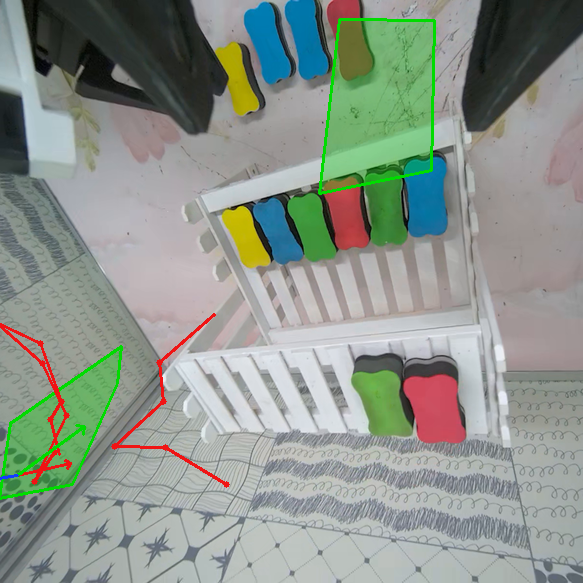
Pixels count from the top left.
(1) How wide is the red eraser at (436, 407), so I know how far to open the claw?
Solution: Approximately 3.4 centimetres.
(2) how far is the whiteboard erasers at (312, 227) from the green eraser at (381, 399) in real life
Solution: Approximately 18.5 centimetres.
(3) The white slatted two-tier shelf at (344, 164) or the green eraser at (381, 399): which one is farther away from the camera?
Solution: The white slatted two-tier shelf.
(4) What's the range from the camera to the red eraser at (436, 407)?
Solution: Approximately 24.2 centimetres.
